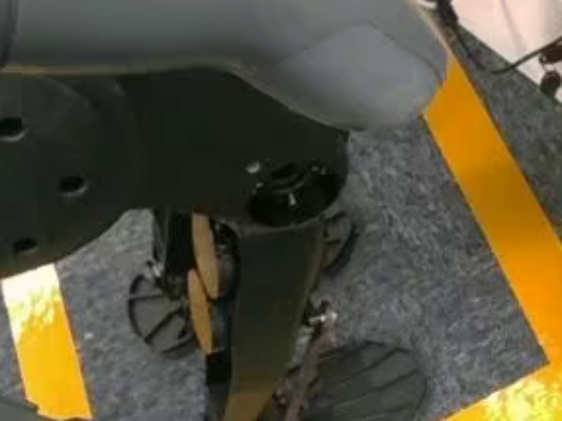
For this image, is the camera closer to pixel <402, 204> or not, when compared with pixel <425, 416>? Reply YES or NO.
NO
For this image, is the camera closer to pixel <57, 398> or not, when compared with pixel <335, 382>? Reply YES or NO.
NO
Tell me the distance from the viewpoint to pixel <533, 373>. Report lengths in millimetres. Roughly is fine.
roughly 777 millimetres
